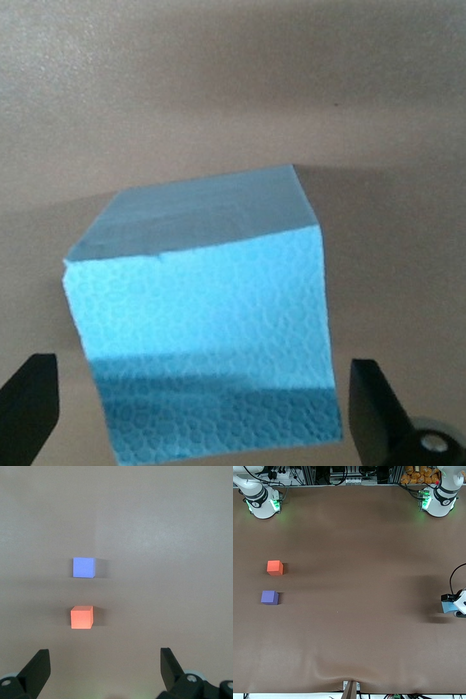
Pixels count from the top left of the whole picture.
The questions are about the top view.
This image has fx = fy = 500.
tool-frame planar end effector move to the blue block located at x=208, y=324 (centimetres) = 0.4 right / 4.0 up
